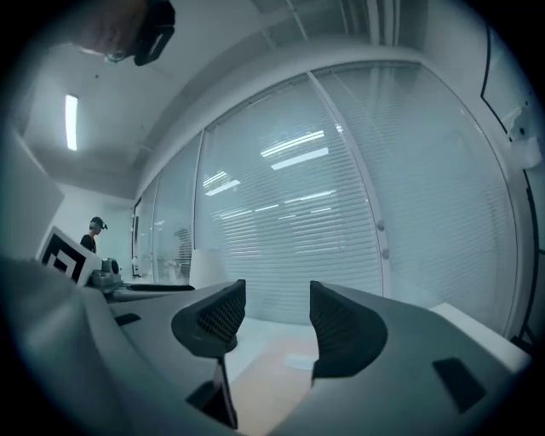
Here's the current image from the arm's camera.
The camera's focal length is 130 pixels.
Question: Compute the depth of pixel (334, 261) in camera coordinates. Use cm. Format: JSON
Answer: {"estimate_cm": 48.6}

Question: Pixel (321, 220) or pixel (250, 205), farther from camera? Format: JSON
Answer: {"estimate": "pixel (250, 205)"}

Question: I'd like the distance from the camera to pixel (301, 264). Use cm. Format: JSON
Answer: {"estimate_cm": 54.4}

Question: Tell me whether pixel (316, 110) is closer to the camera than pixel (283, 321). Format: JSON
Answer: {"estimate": false}

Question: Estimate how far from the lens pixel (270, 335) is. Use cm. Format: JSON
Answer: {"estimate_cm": 41.4}

